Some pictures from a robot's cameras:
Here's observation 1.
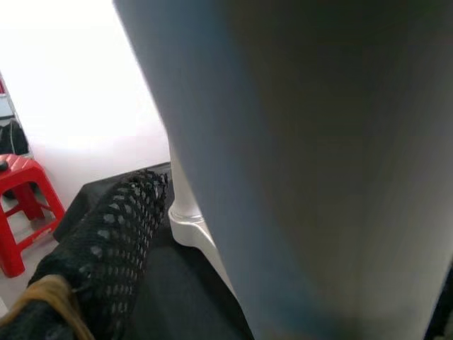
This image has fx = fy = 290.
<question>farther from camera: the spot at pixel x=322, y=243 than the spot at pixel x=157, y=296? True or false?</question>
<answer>false</answer>
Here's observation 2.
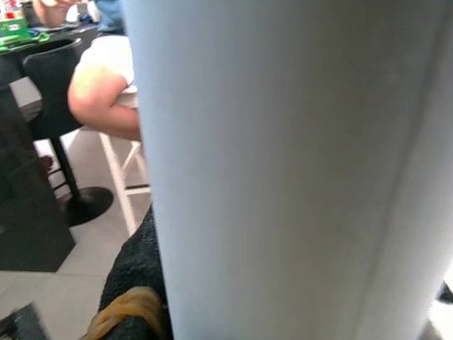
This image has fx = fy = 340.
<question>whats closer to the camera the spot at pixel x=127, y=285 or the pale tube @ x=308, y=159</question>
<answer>pale tube @ x=308, y=159</answer>
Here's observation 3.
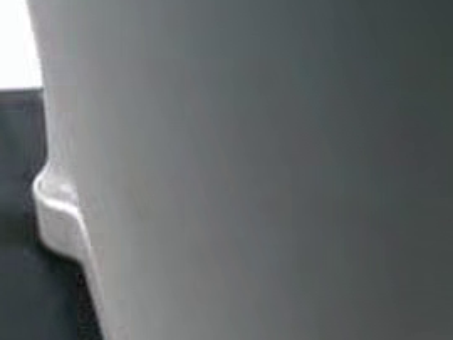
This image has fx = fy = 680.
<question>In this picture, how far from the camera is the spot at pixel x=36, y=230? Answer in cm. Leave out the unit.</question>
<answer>40.4</answer>
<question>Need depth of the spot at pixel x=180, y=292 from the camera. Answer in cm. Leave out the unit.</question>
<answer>5.1</answer>
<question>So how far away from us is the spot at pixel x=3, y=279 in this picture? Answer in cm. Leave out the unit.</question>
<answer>36.4</answer>
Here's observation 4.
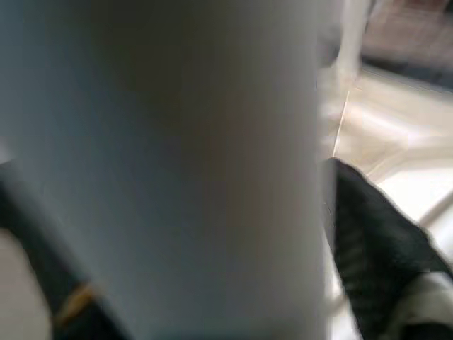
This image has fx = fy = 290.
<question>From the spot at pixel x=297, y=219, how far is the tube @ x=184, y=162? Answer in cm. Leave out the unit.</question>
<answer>2.6</answer>
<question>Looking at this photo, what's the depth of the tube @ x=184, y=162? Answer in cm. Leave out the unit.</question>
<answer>4.7</answer>
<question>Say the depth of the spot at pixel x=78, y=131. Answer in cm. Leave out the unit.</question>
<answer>3.9</answer>
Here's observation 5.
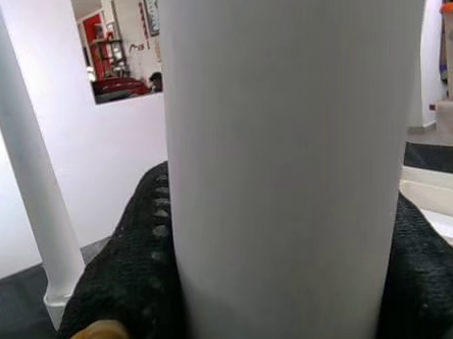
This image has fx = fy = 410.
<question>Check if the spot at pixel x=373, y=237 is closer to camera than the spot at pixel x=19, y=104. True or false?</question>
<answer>true</answer>
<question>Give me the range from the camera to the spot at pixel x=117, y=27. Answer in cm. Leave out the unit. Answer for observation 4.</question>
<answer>3.0</answer>
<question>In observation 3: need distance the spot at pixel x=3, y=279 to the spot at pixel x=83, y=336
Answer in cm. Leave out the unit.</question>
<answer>6.1</answer>
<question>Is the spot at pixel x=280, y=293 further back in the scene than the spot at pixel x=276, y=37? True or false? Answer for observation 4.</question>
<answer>true</answer>
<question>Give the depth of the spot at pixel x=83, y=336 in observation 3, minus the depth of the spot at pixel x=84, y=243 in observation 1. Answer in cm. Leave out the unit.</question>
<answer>27.4</answer>
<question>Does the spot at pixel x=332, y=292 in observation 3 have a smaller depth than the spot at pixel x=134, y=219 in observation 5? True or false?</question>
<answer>true</answer>
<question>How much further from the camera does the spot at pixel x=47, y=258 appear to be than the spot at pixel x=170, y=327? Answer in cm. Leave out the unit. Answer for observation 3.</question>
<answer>32.9</answer>
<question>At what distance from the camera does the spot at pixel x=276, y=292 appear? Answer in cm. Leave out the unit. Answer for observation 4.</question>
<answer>6.4</answer>
